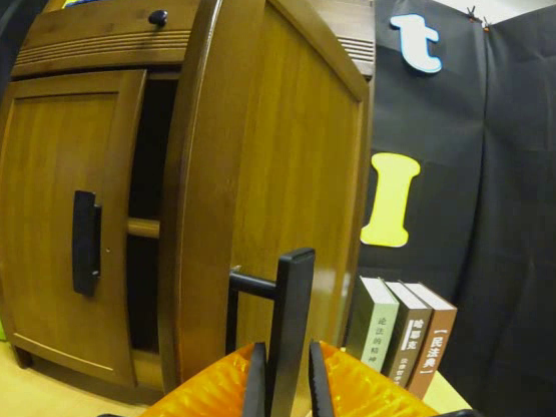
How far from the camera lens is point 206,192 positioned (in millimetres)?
130

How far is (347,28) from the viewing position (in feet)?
1.121

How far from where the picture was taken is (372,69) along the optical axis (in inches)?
13.27

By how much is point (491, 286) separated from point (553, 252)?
0.856 ft

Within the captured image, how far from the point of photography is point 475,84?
90.0 cm

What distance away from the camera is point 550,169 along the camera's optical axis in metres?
0.675

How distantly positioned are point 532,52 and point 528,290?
2.846ft

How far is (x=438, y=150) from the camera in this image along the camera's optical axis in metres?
0.915

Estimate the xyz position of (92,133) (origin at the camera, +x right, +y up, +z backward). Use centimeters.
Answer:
(-24.0, 10.7, -35.7)

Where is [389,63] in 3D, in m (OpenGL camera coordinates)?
(0.345, 0.508, -0.864)

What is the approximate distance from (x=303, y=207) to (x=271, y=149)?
61mm

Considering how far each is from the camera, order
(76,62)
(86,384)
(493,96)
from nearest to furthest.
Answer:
(76,62), (86,384), (493,96)

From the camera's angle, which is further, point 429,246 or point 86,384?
point 429,246

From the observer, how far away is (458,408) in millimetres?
429

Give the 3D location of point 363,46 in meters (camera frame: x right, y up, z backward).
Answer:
(0.105, 0.226, -0.341)

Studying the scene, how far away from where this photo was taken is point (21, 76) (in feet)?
1.136

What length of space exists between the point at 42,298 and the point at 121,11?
1.636ft

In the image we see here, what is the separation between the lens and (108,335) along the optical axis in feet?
1.249

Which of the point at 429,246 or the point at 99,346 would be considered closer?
the point at 99,346

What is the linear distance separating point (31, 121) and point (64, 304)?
306 millimetres

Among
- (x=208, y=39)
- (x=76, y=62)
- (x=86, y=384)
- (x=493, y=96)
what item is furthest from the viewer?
(x=493, y=96)

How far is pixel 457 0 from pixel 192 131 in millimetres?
1607
